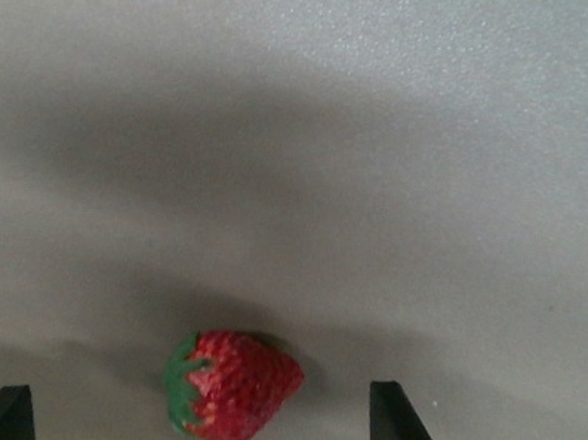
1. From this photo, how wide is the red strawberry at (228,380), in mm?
34
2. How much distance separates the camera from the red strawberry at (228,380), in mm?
157
